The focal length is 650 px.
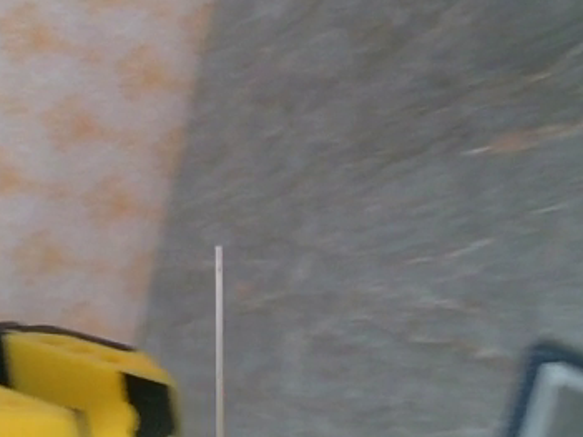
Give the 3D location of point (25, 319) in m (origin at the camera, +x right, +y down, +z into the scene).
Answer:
(-0.278, 0.106, 0.652)

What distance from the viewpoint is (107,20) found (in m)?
0.663

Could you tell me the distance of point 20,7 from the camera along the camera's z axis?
615mm

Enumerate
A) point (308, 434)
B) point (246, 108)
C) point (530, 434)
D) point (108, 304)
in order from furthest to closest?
1. point (108, 304)
2. point (246, 108)
3. point (308, 434)
4. point (530, 434)

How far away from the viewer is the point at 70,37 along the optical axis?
0.645m

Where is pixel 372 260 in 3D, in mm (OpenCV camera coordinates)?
(47, 25, 389)

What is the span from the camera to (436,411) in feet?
1.079

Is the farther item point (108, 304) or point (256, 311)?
point (108, 304)

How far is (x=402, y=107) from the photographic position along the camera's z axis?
39.5 cm

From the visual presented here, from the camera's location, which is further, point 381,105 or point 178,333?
point 178,333

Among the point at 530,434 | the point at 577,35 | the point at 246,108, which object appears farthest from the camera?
the point at 246,108

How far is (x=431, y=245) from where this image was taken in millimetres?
356

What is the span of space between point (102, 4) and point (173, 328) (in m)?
0.340

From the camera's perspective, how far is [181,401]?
539mm

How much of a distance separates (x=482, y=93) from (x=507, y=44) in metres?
0.026

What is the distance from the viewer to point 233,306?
0.503m

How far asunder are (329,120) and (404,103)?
69 mm

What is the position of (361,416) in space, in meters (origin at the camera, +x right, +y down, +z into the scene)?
(0.039, 0.113, 0.369)

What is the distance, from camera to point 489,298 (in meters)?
0.319

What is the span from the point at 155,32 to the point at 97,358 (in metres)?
0.570

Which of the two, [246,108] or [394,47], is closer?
[394,47]

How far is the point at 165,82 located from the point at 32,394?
0.563m

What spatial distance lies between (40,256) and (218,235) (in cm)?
22.9
